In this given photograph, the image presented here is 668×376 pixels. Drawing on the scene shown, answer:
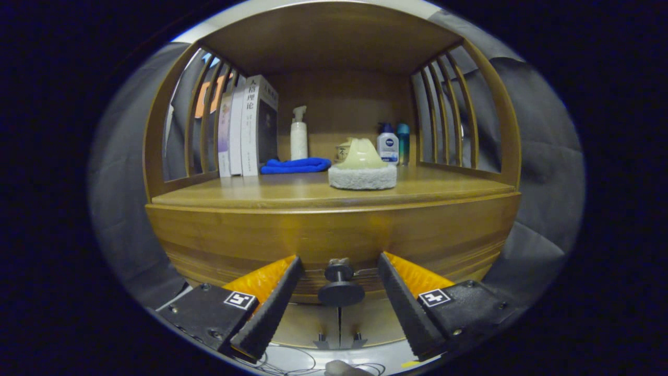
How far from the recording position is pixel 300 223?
132 millimetres

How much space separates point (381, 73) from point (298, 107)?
0.314 metres

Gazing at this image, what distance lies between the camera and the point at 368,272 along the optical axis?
5.86 inches

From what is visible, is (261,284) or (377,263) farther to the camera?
(377,263)

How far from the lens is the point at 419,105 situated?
43.2cm

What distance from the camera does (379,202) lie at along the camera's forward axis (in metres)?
0.137

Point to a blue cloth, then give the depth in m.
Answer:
(296,165), 0.409 m

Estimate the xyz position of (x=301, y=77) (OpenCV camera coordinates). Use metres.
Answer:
(-0.131, -0.456, 0.446)

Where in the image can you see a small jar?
(343, 151)

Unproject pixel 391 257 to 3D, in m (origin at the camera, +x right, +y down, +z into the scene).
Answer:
(0.046, 0.068, 0.132)

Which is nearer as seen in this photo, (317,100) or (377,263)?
(377,263)

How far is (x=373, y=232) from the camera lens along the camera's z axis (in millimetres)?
138

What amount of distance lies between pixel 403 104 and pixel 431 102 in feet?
0.574

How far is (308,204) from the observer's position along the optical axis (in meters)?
0.135

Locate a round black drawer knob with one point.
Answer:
[340,286]

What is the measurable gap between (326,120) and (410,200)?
0.491 m

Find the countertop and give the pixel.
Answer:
(292, 194)

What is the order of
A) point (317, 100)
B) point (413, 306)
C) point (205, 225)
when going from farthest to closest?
point (317, 100), point (205, 225), point (413, 306)

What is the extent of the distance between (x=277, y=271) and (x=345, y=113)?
560mm

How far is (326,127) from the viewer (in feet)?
1.747

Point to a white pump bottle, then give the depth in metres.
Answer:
(298, 136), 0.484 metres

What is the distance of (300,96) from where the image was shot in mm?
491
